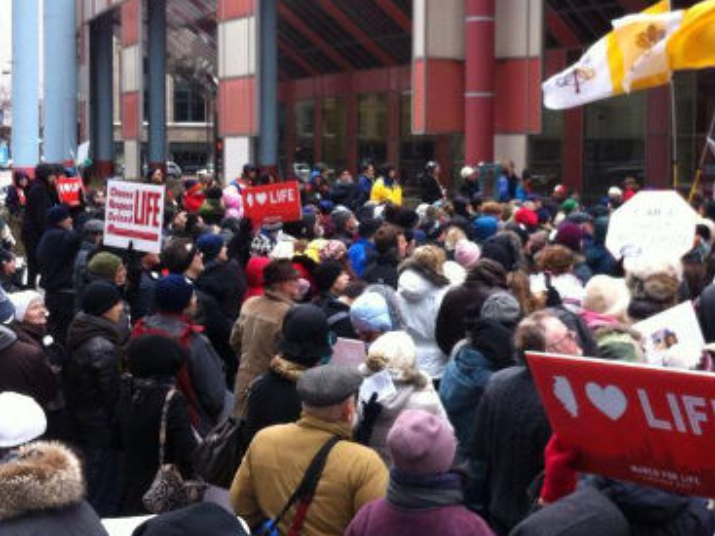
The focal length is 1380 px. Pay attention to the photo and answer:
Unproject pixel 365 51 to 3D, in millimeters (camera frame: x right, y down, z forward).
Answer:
(286, -7848, 50257)

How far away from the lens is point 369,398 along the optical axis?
263 inches

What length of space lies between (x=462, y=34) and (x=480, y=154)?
3082 millimetres

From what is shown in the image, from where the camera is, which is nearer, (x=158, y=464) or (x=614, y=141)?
(x=158, y=464)

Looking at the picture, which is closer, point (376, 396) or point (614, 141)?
point (376, 396)

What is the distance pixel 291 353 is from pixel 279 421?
14.7 inches

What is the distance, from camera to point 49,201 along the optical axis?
714 inches

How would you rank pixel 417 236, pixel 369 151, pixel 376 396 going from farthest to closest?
1. pixel 369 151
2. pixel 417 236
3. pixel 376 396

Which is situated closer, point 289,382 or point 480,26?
point 289,382

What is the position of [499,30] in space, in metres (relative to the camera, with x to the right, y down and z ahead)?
(3.42, -5.72, 33.17)

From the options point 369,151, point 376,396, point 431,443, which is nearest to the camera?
point 431,443

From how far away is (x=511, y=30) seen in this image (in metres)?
32.9

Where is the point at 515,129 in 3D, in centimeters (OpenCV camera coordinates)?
(378, -332, 3303)

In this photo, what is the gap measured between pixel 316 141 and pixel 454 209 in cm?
3921

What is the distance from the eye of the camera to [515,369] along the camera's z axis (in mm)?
6346

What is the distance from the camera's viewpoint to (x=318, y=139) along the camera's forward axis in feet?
187

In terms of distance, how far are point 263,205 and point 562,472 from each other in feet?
33.3

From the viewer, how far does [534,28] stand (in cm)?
3219

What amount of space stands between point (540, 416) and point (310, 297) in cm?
476

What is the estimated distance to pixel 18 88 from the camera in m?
62.7

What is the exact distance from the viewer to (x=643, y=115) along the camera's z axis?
36.4 metres

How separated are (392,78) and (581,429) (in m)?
45.6

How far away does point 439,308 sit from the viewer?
342 inches
